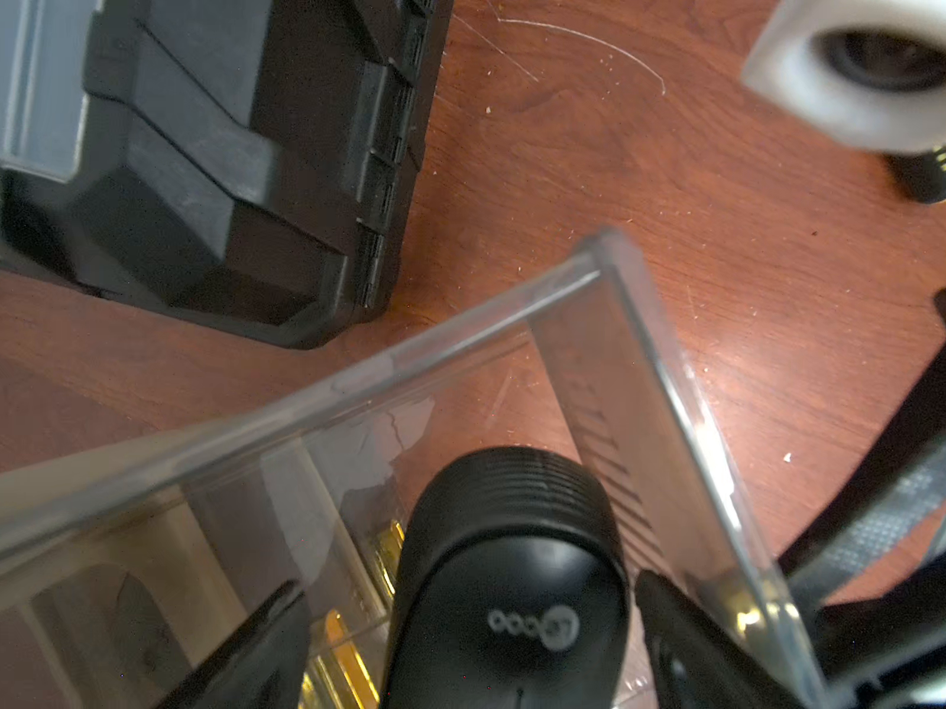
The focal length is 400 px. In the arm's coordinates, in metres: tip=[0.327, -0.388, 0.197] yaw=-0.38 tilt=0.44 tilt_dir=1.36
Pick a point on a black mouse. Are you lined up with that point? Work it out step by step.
Black mouse: pixel (508, 626)
Spot straight below the gripper: (478, 591)
Gap right in the picture ≈ 0.007 m
Gap up in the picture ≈ -0.001 m
Picture right, in the arm's axes = (cos(yaw), sin(yaw)) = (cos(-0.38), sin(-0.38)) = (0.929, -0.371)
Picture up, in the arm's axes = (-sin(yaw), cos(yaw)) = (0.371, 0.929)
Move = gap right × picture right + gap up × picture up = 0.007 × (0.929, -0.371) + (-0.001) × (0.371, 0.929) = (0.006, -0.004) m
Target = tip + move = (0.327, -0.388) + (0.006, -0.004) = (0.333, -0.392) m
Distance to move = √(0.006² + (-0.004)²) = 0.007 m
Lined up (within 0.02 m)? 0.007 < 0.02, so yes
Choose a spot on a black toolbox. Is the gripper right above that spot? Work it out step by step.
Black toolbox: pixel (229, 212)
Spot straight below the gripper: (478, 591)
Gap right in the picture ≈ -0.069 m
Gap up in the picture ≈ 0.090 m
Picture right, in the arm's axes = (cos(yaw), sin(yaw)) = (cos(-0.38), sin(-0.38)) = (0.929, -0.371)
Picture up, in the arm's axes = (-sin(yaw), cos(yaw)) = (0.371, 0.929)
Move = gap right × picture right + gap up × picture up = -0.069 × (0.929, -0.371) + 0.090 × (0.371, 0.929) = (-0.031, 0.109) m
Target = tip + move = (0.327, -0.388) + (-0.031, 0.109) = (0.296, -0.279) m
Distance to move = √((-0.031)² + 0.109²) = 0.113 m
Lined up (within 0.02 m)? 0.113 ≥ 0.02, so no
